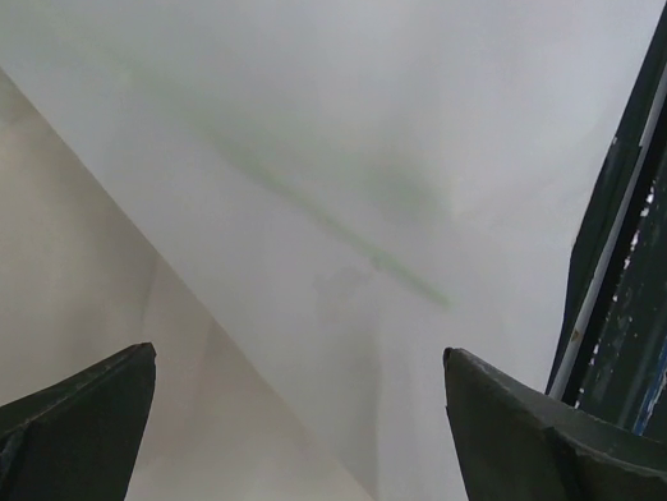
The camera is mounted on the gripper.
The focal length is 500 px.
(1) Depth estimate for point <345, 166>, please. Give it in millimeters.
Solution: 210
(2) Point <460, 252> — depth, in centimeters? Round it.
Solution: 24
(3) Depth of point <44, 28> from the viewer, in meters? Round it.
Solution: 0.16
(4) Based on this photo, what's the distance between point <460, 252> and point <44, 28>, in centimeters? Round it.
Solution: 19
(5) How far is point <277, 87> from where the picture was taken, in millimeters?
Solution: 195
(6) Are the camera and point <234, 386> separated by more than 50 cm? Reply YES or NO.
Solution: NO.
